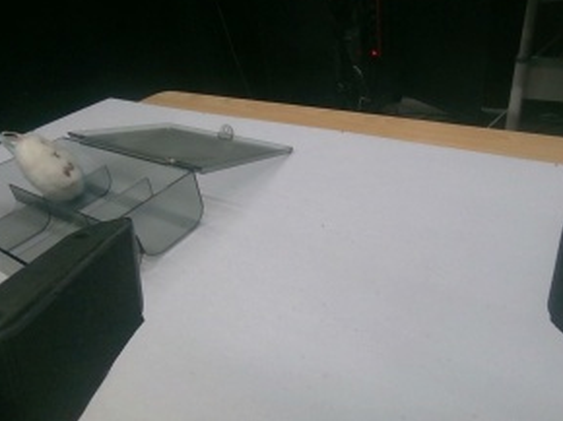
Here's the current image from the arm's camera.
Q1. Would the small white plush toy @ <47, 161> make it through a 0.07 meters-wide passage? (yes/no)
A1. yes

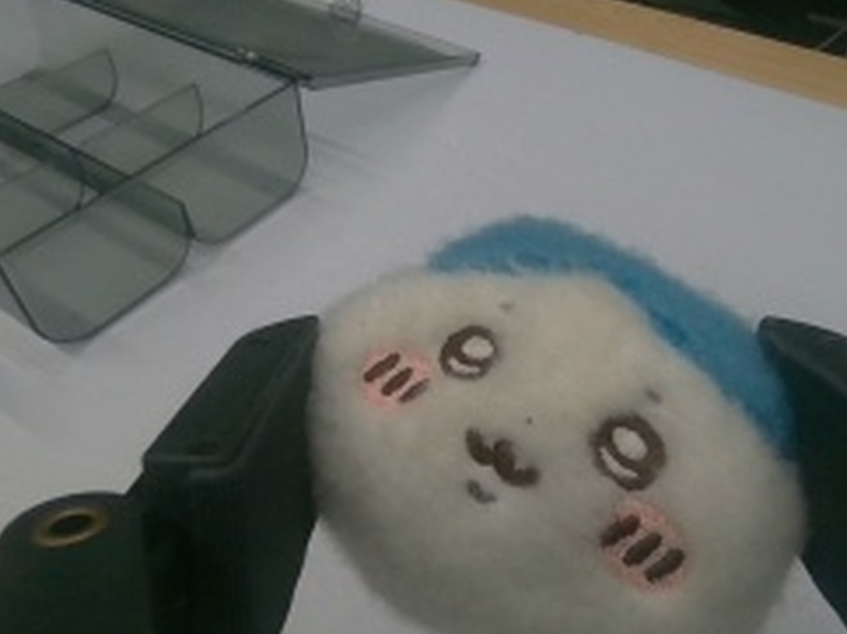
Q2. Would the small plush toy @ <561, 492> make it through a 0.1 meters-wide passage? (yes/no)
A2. yes

